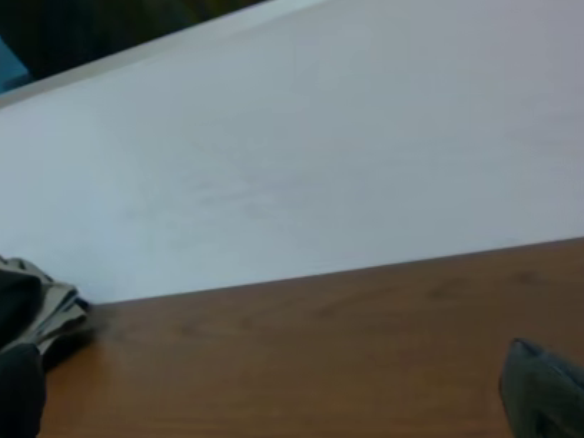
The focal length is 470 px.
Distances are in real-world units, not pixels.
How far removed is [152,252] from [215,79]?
281mm

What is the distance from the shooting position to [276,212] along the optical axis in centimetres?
63.1

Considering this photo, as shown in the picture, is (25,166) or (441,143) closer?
(441,143)

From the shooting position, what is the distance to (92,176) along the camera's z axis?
67.8 centimetres

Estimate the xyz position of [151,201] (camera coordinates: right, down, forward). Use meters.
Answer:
(-0.206, -0.026, 0.669)

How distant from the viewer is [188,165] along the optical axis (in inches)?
25.04

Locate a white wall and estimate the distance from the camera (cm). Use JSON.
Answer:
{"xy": [359, 155], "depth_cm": 58.0}

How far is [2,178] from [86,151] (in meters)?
0.174

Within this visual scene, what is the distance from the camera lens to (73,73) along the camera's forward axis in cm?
64.1

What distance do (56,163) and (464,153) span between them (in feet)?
1.885

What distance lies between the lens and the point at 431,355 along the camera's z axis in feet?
1.455

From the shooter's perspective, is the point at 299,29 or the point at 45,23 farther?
the point at 45,23

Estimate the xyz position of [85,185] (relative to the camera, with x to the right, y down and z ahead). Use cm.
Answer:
(-31.3, -5.1, 68.5)

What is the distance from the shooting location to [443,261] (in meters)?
0.605

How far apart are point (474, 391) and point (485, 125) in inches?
11.73

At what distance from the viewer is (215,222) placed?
25.89 inches

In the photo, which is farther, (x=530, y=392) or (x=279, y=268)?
(x=279, y=268)

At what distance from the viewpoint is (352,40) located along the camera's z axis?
0.538m
